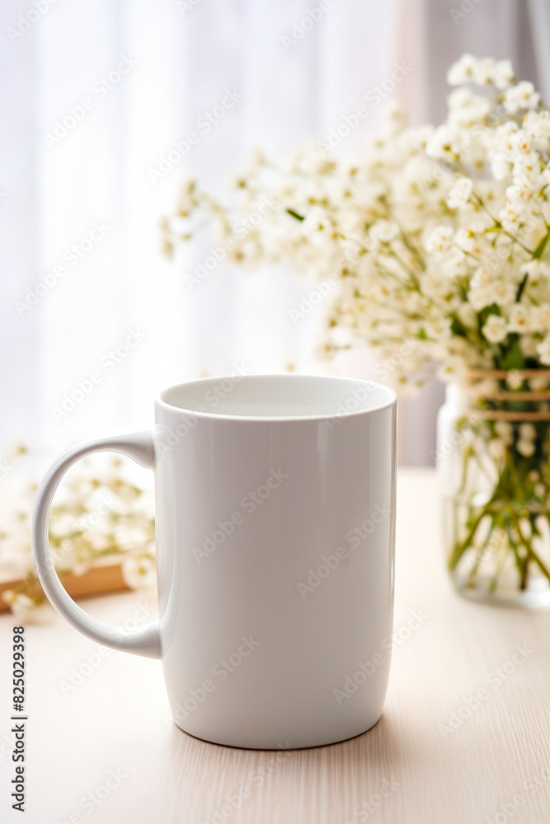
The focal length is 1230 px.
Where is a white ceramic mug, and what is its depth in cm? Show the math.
Pixel: (263, 556)
Edges: (256, 378), (266, 747)
Span in pixels = √((266 - 256)² + (747 - 378)²) = 369 px
Physical span ≈ 12.2 cm
Depth = focal length × physical span / span in pixels = 1230 × 12.2 / 369 = 40.7 cm
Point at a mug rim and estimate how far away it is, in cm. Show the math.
Pixel: (275, 417)
Edges: (155, 399), (396, 395)
Span in pixels = √((396 - 155)² + (399 - 395)²) = 241 px
Physical span ≈ 8.3 cm
Depth = focal length × physical span / span in pixels = 1230 × 8.3 / 241 = 42.4 cm
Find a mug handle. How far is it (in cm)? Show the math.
Pixel: (44, 562)
Edges: (82, 443), (101, 643)
Span in pixels = √((101 - 82)² + (643 - 443)²) = 201 px
Physical span ≈ 6.8 cm
Depth = focal length × physical span / span in pixels = 1230 × 6.8 / 201 = 41.6 cm
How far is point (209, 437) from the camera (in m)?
0.40
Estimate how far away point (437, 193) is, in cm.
53.5
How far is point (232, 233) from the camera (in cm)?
54.9
